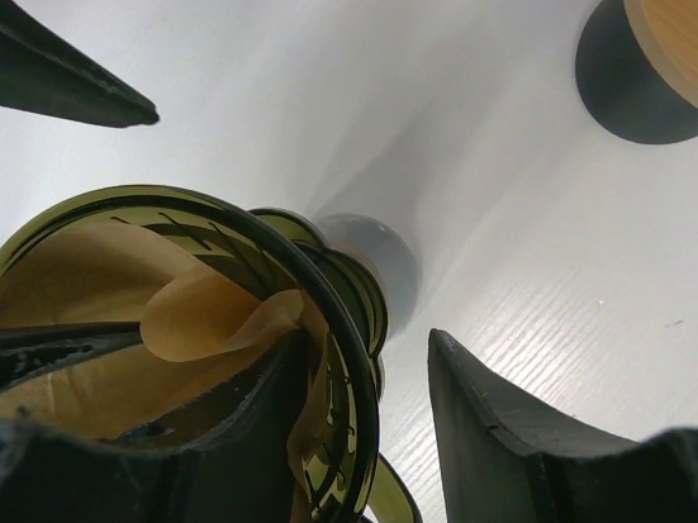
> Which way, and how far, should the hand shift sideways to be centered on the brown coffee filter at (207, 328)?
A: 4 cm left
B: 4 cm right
A
